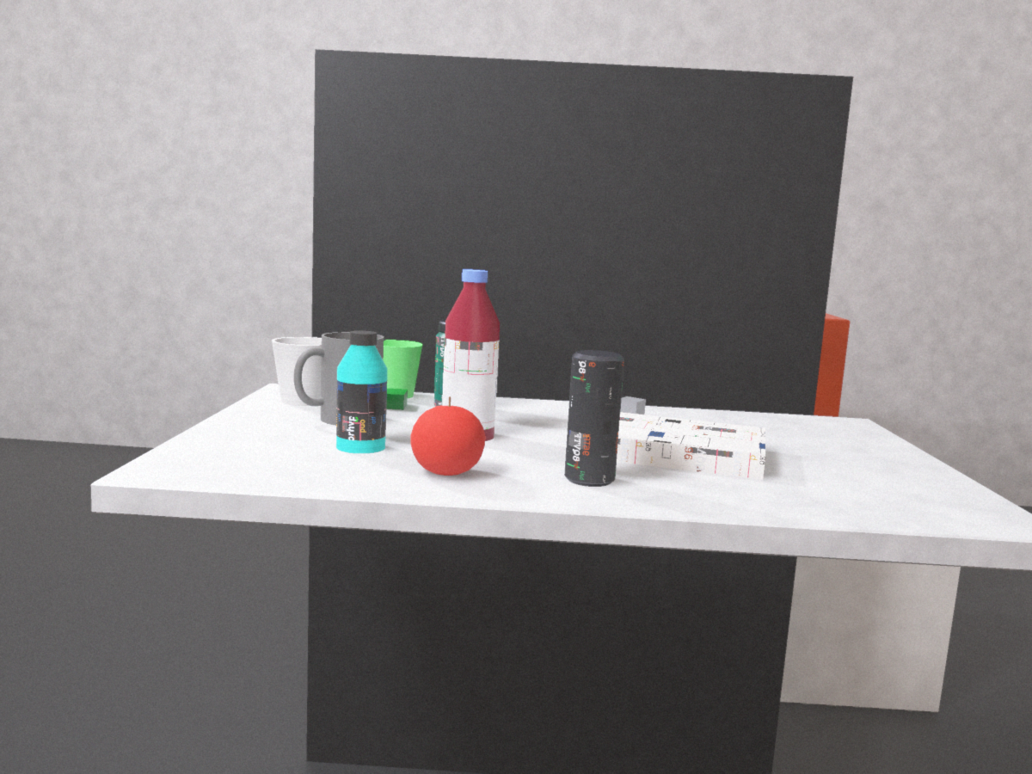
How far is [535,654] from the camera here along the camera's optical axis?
67.46 inches

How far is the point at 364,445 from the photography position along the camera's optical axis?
37.96 inches

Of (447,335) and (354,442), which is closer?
(354,442)

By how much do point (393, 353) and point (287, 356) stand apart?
6.03 inches

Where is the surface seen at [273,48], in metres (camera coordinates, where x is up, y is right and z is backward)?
(1.431, -1.024, -3.690)

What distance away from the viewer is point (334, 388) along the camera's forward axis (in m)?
1.08

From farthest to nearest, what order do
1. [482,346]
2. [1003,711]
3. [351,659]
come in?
1. [1003,711]
2. [351,659]
3. [482,346]

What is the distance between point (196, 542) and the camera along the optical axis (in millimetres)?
2910

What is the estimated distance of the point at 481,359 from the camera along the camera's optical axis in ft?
3.37

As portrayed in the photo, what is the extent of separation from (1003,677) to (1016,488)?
6.069ft

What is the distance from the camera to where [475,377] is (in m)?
1.03

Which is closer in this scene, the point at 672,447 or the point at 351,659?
the point at 672,447

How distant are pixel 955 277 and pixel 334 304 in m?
3.06

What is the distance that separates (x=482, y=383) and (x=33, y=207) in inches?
142.13

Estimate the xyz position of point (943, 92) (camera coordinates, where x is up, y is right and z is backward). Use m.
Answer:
(1.208, 1.755, -3.579)

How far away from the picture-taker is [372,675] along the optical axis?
173.2 cm

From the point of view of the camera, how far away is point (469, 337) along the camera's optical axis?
1.02m

